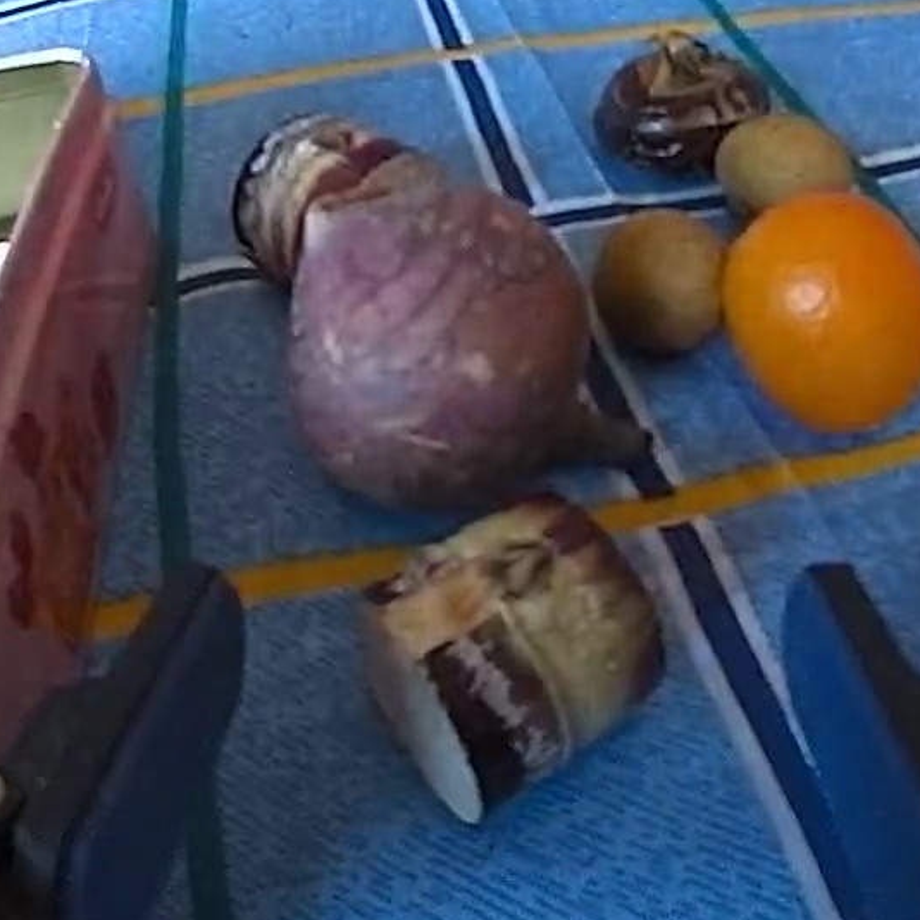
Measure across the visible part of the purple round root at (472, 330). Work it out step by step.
Physical size ≈ 4.2 cm
Edges: (287, 334), (587, 328)
Size in the image = sqrt((587 - 287)^2 + (334 - 328)^2) = 300 px
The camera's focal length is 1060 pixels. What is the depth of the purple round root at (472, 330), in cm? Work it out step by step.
Depth = focal length * physical size / size in the image = 1060 * 4.2 / 300 = 14.8 cm
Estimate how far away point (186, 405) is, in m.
0.18
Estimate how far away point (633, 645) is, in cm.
11.9
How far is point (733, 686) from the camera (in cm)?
13.8
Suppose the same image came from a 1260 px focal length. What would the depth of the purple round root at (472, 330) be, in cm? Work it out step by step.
Depth = focal length * physical size / size in the image = 1260 * 4.2 / 300 = 17.6 cm
